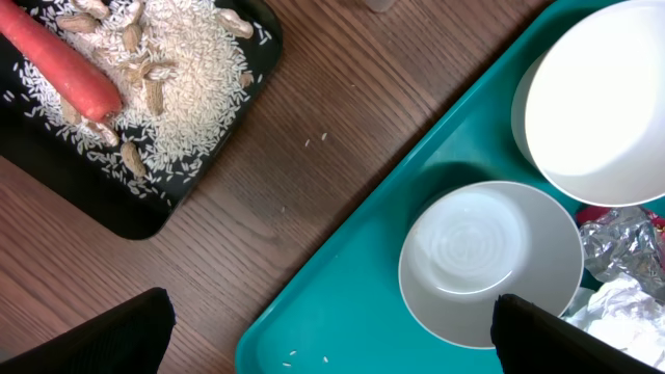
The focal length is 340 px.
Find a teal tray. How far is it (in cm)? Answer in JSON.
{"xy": [338, 318], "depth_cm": 28.7}
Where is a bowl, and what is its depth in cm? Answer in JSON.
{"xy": [493, 243], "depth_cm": 26.2}
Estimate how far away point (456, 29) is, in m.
0.24
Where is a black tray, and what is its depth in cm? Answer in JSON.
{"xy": [45, 155], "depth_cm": 25.9}
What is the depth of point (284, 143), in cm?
25.9
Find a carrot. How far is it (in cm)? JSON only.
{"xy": [81, 83], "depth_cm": 22.5}
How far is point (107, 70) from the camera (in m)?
0.24
